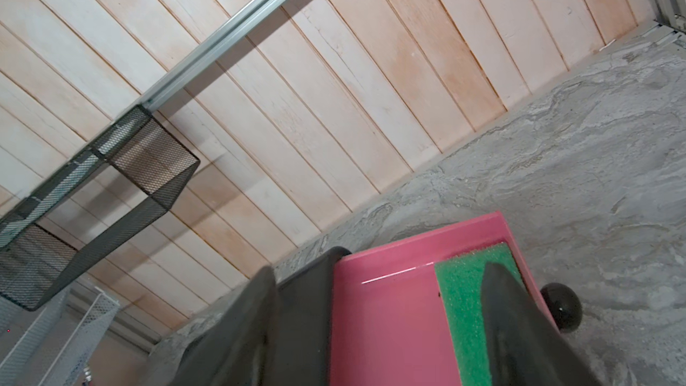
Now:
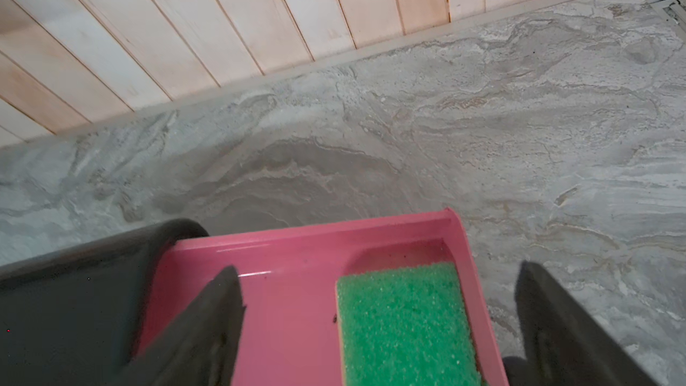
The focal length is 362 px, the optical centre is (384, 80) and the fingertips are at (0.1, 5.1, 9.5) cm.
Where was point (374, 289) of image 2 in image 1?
[456, 265]
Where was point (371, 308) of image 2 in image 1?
[455, 275]
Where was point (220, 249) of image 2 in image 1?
[362, 259]
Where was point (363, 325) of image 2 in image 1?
[453, 286]
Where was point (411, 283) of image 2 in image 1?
[479, 258]
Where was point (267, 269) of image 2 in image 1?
[393, 272]
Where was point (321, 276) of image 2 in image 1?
[427, 273]
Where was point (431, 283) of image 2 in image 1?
[492, 255]
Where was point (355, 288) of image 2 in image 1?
[444, 267]
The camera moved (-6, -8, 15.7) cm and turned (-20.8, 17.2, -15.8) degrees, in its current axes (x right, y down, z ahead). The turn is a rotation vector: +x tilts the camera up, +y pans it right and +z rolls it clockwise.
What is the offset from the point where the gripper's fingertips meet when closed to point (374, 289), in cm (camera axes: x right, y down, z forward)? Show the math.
Match in image 1: (456, 265)
Lens distortion: small
Without the rotation = (456, 265) rotated by (20.8, -17.2, 15.8) degrees = (314, 117)
Disparity in y = 117 − 289 = -172 px
Pixels from centre = 117 − 80 = 37 px
Depth = (focal length × move down − pixels from centre × move ahead) ÷ disparity = (362 × (-8) − 37 × 15.7) ÷ (-172) = (-2896 − 580.9) ÷ (-172) = -3476.9 ÷ (-172) = 20.2 cm
Right of the camera ≈ -0.5 cm
Down from the camera ≈ 10.9 cm
Offset = (right, down, depth) − fingertips = (-0.5, 10.9, 20.2) − (0.1, 5.1, 9.5) = (-0.6, 5.8, 10.7) cm
Is that point where the fingertips would close? no
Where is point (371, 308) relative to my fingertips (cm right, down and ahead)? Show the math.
Match in image 1: (455, 275)
Lens distortion: small
Without the rotation = (455, 275) rotated by (20.8, -17.2, 15.8) degrees = (311, 125)
Disparity in y = 125 − 308 = -183 px
Pixels from centre = 125 − 80 = 45 px
Depth = (focal length × move down − pixels from centre × move ahead) ÷ disparity = (362 × (-8) − 45 × 15.7) ÷ (-183) = (-2896 − 706.5) ÷ (-183) = -3602.5 ÷ (-183) = 19.7 cm
Right of the camera ≈ -0.7 cm
Down from the camera ≈ 11.6 cm
Offset = (right, down, depth) − fingertips = (-0.7, 11.6, 19.7) − (0.1, 5.1, 9.5) = (-0.8, 6.5, 10.2) cm
Is that point where the fingertips would close? no
